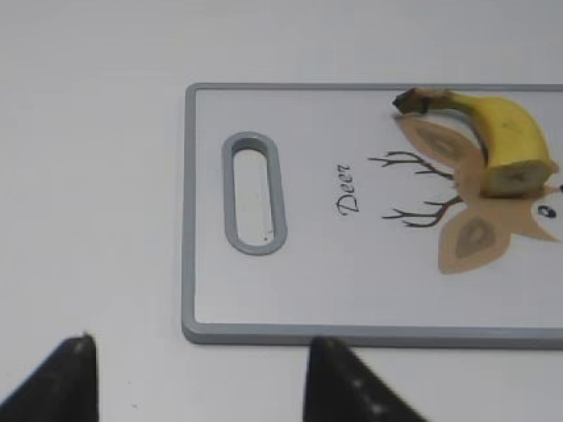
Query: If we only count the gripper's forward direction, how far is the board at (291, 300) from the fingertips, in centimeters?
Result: 24.2 cm or so.
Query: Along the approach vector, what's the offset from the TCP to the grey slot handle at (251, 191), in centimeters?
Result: Estimated 32.2 cm.
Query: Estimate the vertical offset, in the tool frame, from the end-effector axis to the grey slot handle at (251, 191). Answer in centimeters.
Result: Move 7.0 cm down.
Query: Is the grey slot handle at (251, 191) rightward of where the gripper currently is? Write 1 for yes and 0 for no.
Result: 1
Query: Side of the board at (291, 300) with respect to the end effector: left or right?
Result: Confirmed: right.
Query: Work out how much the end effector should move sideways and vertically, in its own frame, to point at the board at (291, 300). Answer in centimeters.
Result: It's 5.7 cm right and 11.2 cm down in the gripper's frame.
